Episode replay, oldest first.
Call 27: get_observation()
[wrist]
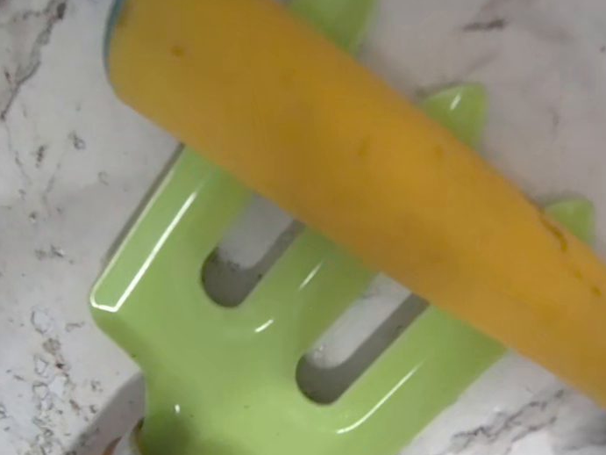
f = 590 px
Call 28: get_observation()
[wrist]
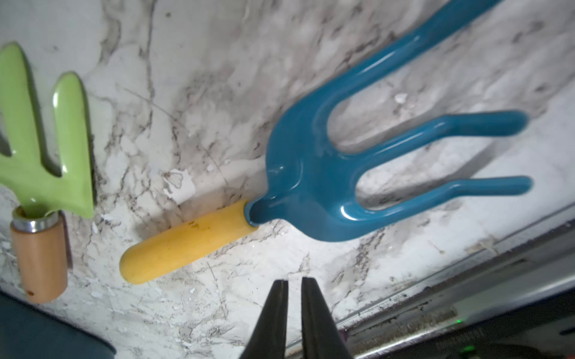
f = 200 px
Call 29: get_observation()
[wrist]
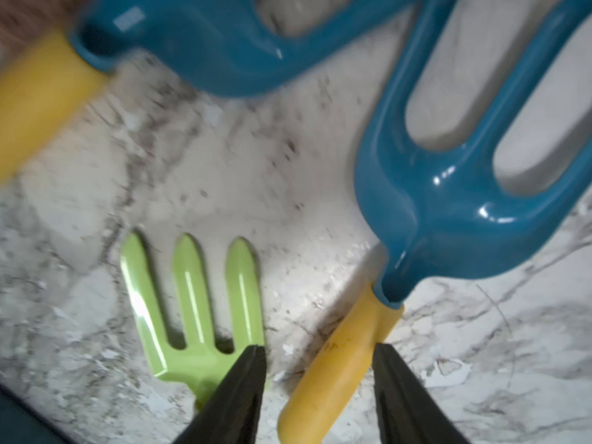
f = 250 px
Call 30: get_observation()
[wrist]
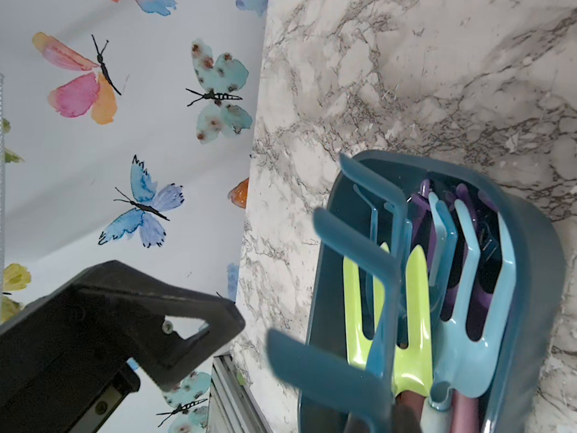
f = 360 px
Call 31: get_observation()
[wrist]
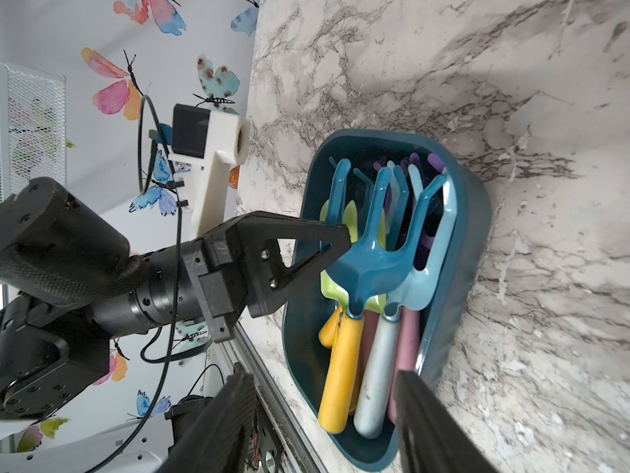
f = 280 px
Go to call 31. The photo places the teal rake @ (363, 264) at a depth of 204 millimetres.
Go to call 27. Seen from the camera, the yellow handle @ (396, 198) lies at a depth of 84 millimetres.
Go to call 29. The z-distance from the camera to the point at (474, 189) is 83 millimetres.
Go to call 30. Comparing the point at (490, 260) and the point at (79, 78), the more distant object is the point at (79, 78).
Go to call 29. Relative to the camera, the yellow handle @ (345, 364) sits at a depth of 105 millimetres.
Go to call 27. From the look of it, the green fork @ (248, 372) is 123 millimetres from the camera.
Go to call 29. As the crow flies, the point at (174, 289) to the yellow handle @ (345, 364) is 93 millimetres.
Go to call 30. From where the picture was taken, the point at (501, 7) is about 209 millimetres away.
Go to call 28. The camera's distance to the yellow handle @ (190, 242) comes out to 114 millimetres.
